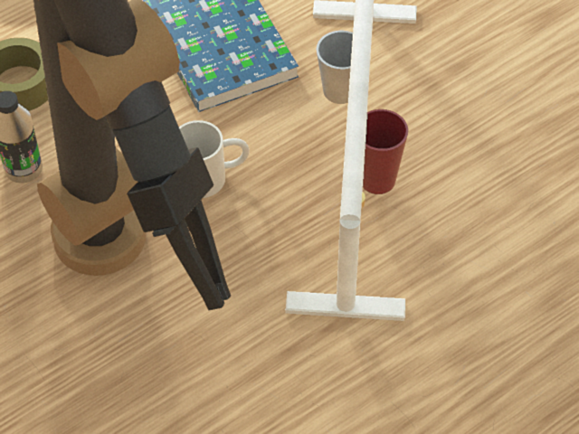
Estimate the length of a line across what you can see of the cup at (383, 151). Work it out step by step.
Real size ≈ 5.3 cm
Opposite edges: (364, 150), (402, 153)
Size in the image = √((402 − 364)² + (153 − 150)²) = 38 px
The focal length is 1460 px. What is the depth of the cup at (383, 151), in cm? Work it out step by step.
Distance = focal length × real size / size in the image = 1460 × 5.3 / 38 = 203.6 cm
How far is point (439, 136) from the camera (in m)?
2.136
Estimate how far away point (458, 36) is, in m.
2.249
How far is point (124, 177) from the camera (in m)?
1.916
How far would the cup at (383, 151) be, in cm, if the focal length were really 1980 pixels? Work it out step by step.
Distance = focal length × real size / size in the image = 1980 × 5.3 / 38 = 276.2 cm
